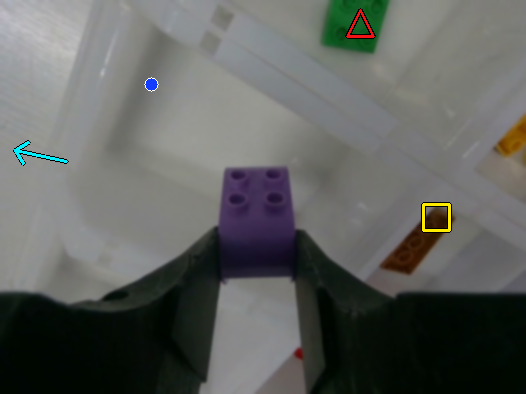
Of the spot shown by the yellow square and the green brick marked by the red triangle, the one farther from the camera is the spot shown by the yellow square.
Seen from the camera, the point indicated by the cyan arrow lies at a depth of 214 mm.
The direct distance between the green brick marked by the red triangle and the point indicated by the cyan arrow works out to 234 mm.
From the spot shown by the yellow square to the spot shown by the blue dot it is 228 mm.
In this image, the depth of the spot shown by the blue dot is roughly 199 mm.
